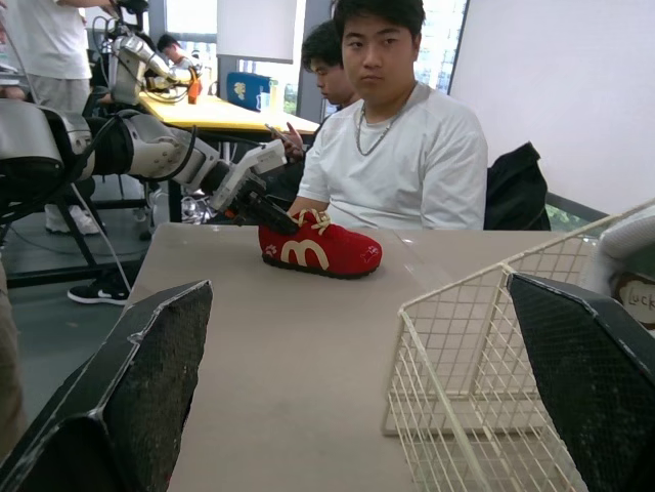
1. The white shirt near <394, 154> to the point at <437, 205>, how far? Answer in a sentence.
Between the white shirt near <394, 154> and the point at <437, 205>, the distance is 14.6 cm.
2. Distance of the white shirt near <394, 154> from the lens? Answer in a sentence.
The z-distance from the camera to the white shirt near <394, 154> is 86.9 cm.
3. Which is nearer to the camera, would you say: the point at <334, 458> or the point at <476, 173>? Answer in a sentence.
Of the point at <334, 458> and the point at <476, 173>, the shallower in depth is the point at <334, 458>.
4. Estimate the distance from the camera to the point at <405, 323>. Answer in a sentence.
The range from the camera to the point at <405, 323> is 26.7 cm.
